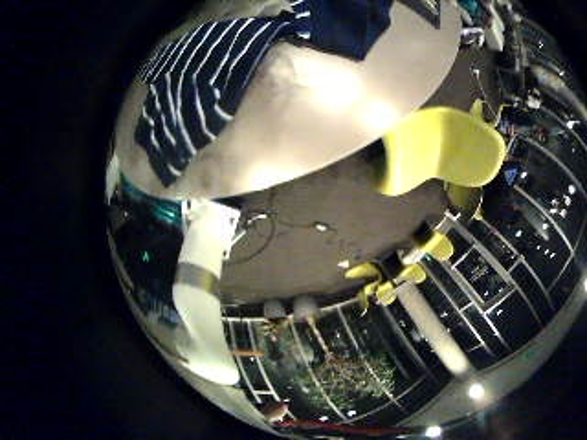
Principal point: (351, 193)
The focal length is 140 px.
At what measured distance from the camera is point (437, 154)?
0.807 meters

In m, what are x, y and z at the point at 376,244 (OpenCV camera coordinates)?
(0.404, 0.834, 2.149)

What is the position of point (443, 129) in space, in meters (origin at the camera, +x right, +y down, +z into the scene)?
(0.543, -0.386, 0.683)

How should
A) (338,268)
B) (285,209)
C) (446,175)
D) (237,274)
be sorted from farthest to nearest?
(338,268), (237,274), (285,209), (446,175)

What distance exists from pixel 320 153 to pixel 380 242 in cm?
220.4

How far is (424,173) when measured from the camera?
2.784 feet

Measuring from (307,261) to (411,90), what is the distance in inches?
74.97

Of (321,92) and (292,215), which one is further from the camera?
(292,215)

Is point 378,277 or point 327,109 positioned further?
point 378,277

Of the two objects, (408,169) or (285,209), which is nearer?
(408,169)

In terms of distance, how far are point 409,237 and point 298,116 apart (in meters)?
2.957

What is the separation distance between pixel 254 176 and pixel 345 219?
4.355ft

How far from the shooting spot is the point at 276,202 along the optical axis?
1.012 meters

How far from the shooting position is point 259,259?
1267mm

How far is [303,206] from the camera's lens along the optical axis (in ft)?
3.762

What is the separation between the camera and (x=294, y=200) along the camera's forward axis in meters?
1.076

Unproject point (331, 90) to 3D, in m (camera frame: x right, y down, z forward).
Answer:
(-0.027, -0.133, 0.150)

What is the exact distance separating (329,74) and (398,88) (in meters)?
0.117

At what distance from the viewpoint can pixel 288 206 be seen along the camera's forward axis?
3.546 feet

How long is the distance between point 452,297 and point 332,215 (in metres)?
3.574

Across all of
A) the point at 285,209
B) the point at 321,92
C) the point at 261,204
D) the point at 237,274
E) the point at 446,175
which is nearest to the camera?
the point at 321,92

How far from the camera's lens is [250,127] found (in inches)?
5.23

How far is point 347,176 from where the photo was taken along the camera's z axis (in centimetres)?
117.1
